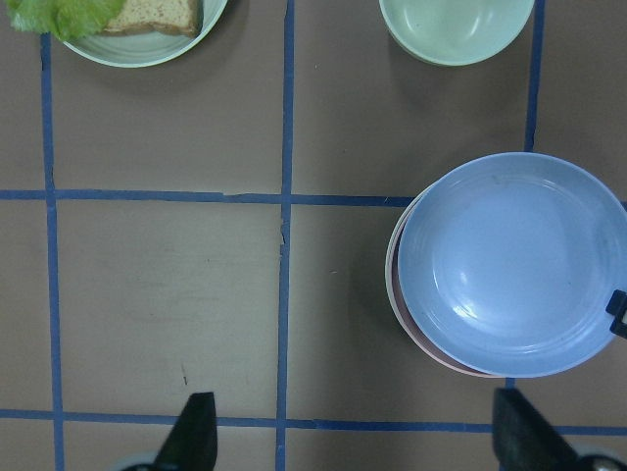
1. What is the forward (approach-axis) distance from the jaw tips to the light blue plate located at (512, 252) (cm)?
Still 28.1 cm.
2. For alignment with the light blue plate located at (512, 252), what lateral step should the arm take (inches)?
7.0 in to the right.
